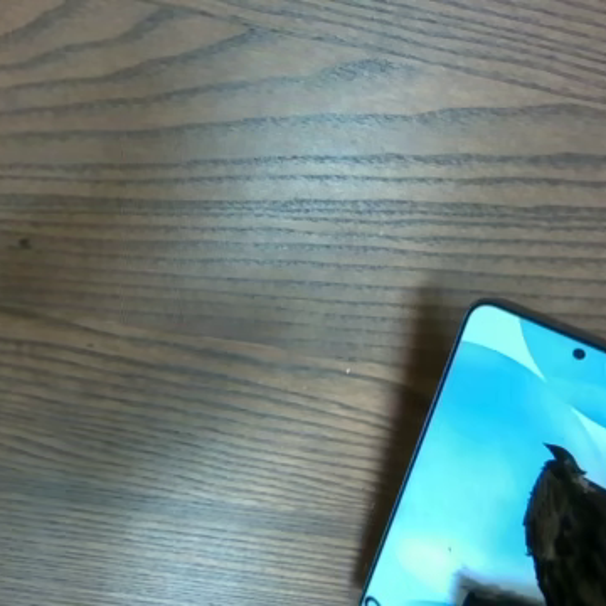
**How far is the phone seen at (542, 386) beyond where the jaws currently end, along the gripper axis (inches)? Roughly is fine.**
3 inches from the fingertips.

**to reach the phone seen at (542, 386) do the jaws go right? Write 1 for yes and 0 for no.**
1

